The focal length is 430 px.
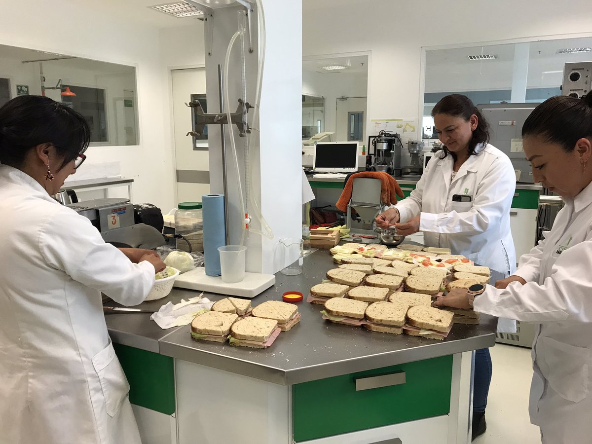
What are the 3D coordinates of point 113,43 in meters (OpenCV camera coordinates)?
(-2.20, -2.16, 5.23)

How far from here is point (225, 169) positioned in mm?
1708

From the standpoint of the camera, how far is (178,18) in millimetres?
5512

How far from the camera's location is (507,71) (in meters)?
7.70

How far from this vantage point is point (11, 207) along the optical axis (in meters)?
1.03

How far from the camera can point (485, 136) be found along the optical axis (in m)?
2.21

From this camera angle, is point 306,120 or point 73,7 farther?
point 306,120

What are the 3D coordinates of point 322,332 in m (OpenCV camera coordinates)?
(0.08, 0.33, 1.30)

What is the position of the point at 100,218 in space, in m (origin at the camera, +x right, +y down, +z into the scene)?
(-0.83, -0.02, 1.84)

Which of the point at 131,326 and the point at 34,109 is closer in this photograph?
the point at 34,109

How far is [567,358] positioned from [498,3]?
4.23 metres

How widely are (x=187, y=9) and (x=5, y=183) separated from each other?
4429 millimetres

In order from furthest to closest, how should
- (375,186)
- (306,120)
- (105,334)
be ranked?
(306,120)
(375,186)
(105,334)

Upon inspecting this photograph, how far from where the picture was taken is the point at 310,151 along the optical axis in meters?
5.70

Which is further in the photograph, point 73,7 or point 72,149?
point 73,7

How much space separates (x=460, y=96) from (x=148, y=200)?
4.68 meters

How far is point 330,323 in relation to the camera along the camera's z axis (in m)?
1.36

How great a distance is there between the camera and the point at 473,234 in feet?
6.89

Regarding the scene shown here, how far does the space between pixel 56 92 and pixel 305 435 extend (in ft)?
15.5

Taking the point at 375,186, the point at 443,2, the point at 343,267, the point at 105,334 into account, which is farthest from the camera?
the point at 443,2

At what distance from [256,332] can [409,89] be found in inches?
168

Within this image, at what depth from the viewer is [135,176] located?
18.5ft

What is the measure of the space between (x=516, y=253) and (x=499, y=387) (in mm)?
1914
